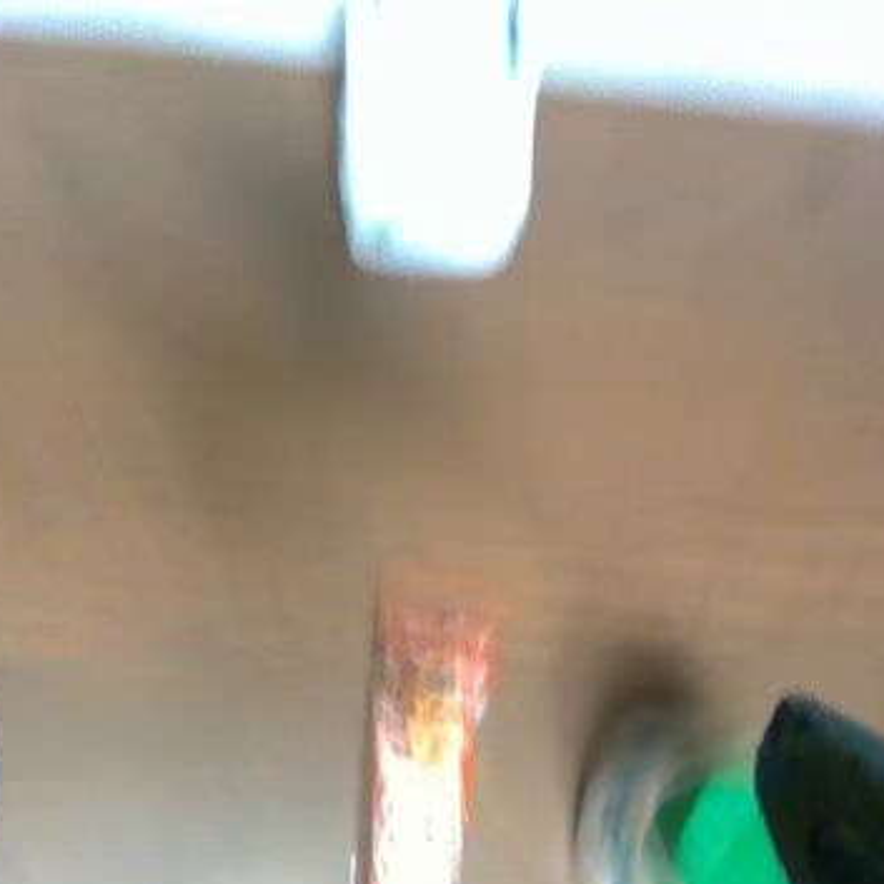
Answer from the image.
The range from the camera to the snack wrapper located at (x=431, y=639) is 36.7 cm.
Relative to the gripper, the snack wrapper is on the right.
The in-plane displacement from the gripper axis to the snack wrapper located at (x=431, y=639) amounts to 2.8 cm to the right and 16.5 cm down.
